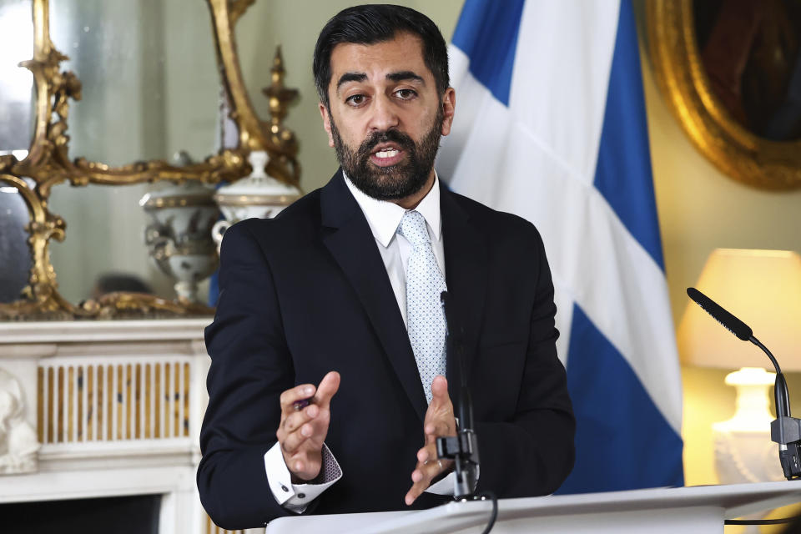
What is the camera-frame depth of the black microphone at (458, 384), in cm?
208.2
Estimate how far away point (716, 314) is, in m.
2.732
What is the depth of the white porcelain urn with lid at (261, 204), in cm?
477.0
